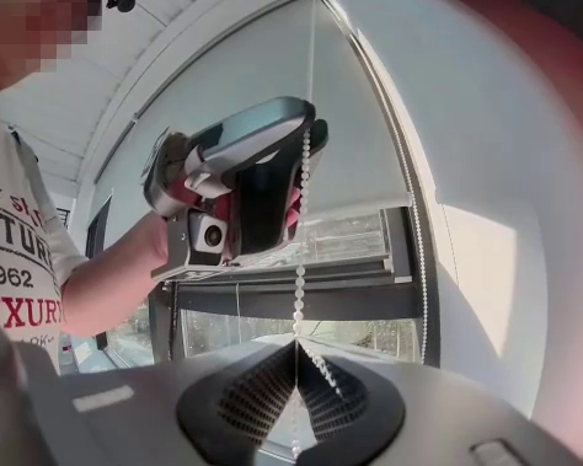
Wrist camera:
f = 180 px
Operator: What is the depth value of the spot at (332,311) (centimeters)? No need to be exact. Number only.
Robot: 37
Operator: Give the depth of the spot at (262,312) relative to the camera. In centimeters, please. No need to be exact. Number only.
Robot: 45
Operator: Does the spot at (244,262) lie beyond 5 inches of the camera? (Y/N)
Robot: Y.
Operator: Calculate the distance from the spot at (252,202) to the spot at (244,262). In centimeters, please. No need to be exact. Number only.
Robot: 6
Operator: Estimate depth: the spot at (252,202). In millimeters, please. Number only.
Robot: 168
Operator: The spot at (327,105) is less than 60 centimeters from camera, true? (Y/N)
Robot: Y.
